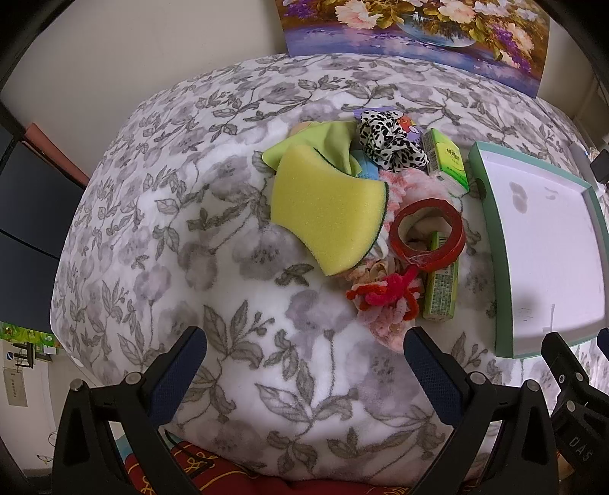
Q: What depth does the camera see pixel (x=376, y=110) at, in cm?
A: 22.8 cm
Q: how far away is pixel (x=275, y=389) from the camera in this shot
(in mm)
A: 184 mm
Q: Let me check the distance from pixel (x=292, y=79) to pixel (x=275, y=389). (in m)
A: 0.453 m
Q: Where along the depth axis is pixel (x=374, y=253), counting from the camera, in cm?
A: 17.5 cm
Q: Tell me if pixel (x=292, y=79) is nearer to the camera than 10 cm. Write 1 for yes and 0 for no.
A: 0
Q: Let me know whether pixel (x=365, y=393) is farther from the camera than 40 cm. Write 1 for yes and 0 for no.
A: 0
